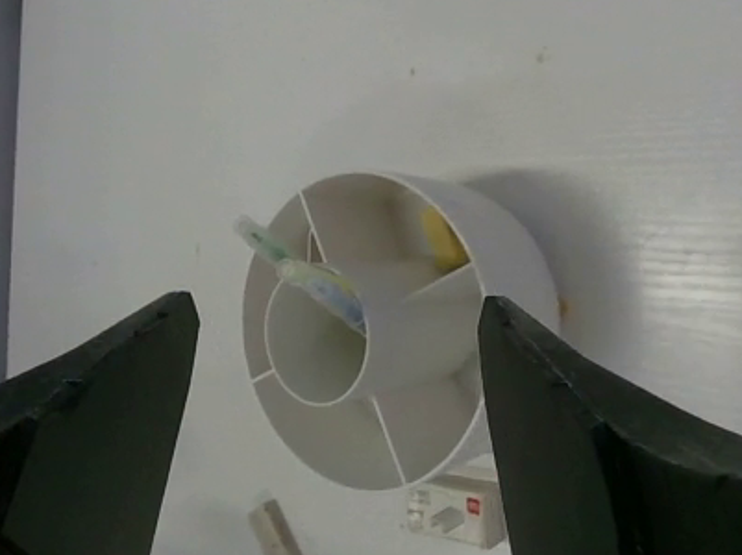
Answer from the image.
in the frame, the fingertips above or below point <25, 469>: above
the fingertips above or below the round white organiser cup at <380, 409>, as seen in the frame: above
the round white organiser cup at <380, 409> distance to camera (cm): 32.4
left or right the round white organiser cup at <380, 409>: right
